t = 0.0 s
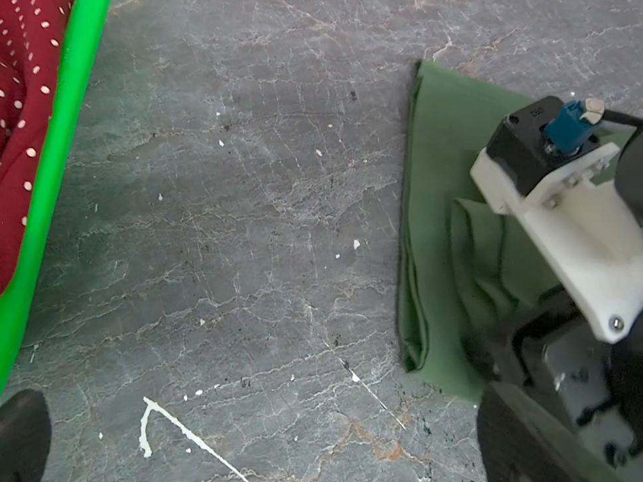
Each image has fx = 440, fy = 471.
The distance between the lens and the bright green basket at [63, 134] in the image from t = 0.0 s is 0.169 m.
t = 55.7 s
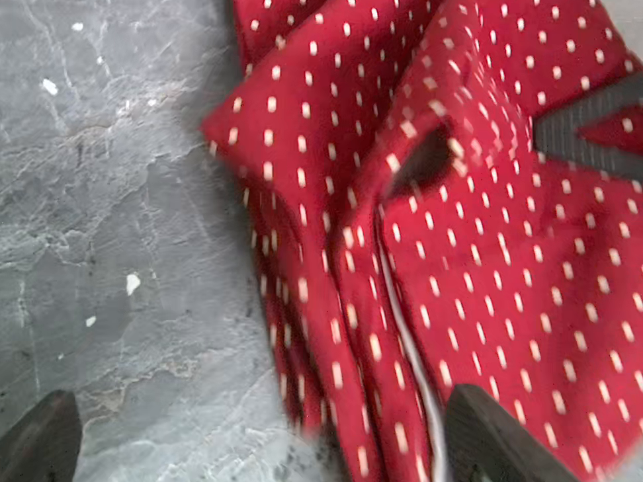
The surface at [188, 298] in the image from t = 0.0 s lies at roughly 0.262 m from the camera.
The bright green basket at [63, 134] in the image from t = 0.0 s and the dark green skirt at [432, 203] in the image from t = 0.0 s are 0.249 m apart.
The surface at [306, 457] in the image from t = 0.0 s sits 0.252 m from the camera.
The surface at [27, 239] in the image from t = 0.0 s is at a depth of 0.149 m.
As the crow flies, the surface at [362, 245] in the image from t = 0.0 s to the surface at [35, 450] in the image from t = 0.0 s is 0.238 m.
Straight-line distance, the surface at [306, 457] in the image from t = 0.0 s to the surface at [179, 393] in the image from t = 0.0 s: 0.073 m.
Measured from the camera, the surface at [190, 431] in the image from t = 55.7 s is 0.149 m away.
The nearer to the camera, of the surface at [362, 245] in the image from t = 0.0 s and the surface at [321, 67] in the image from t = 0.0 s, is the surface at [362, 245] in the image from t = 0.0 s.
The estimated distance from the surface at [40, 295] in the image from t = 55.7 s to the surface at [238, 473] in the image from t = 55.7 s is 0.084 m.
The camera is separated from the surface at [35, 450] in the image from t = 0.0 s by 0.090 m.
